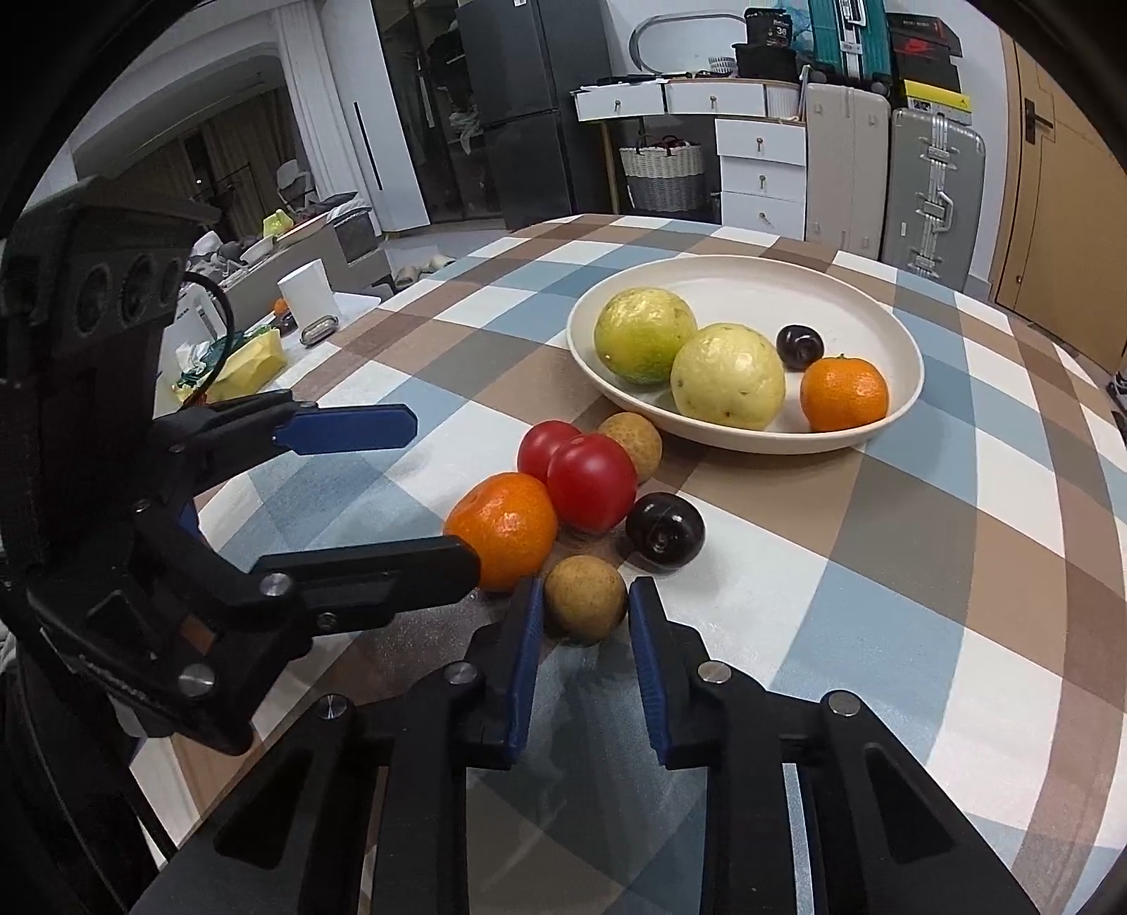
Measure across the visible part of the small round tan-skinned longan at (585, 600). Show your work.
Real span ≈ 2.6 cm
Edge pixels: (581, 555), (590, 644)
Apparent span = √((590 − 581)² + (644 − 555)²) = 89 px
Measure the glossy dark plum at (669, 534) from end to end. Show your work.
Real span ≈ 2.6 cm
Edge pixels: (632, 508), (697, 554)
Apparent span = √((697 − 632)² + (554 − 508)²) = 80 px
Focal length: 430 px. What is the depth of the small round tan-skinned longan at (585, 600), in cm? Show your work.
Depth = focal length × real span / apparent span = 430 × 2.6 / 89 = 12.6 cm
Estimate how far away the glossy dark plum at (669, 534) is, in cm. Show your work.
Depth = focal length × real span / apparent span = 430 × 2.6 / 80 = 14.0 cm
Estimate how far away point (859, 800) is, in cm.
4.2
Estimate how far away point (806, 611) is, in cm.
12.7
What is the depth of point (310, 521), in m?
0.192
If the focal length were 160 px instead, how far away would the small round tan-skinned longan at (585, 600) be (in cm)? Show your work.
Depth = focal length × real span / apparent span = 160 × 2.6 / 89 = 4.7 cm
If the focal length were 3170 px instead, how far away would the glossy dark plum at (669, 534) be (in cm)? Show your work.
Depth = focal length × real span / apparent span = 3170 × 2.6 / 80 = 103.0 cm
